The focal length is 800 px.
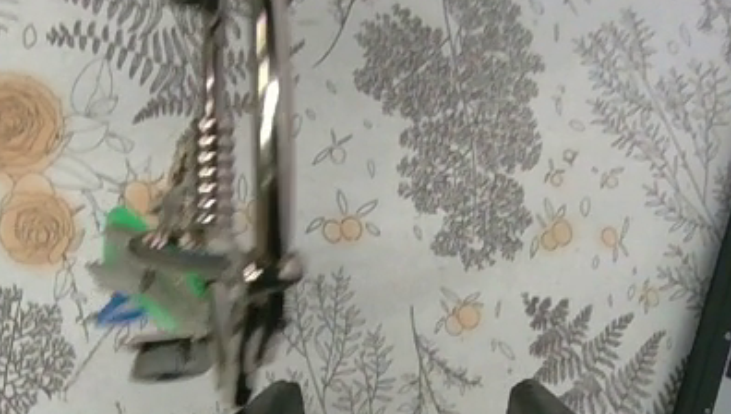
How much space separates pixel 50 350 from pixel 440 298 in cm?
15.1

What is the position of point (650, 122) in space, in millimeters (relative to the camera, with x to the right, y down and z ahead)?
(137, -40, 382)

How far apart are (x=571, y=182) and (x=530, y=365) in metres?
0.09

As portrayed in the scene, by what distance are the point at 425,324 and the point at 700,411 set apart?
0.404 feet

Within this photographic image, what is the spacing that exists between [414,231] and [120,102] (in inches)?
4.99

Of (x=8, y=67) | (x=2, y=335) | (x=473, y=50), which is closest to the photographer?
(x=2, y=335)

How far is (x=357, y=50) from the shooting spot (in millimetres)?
353

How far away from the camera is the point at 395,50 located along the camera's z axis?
0.36 meters

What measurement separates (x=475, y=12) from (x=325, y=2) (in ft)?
0.23

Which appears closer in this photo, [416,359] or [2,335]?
[2,335]

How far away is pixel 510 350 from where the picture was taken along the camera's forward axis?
1.089 feet

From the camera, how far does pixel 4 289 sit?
0.29 m

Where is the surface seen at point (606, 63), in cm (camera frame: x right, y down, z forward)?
(11.5, -6.7, 38.4)

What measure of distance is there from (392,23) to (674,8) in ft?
0.49

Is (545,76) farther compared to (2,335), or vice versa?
(545,76)

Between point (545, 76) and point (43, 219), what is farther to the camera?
point (545, 76)

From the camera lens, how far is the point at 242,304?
0.328ft

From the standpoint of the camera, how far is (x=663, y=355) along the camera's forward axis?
1.146 ft

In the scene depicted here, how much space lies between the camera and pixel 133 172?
315 mm

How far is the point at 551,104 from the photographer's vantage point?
371 mm

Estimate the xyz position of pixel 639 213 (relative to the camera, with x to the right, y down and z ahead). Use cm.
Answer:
(12.8, 0.3, 36.7)

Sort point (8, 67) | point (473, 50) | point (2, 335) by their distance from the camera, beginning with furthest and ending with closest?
point (473, 50), point (8, 67), point (2, 335)

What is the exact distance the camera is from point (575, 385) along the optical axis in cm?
33.5
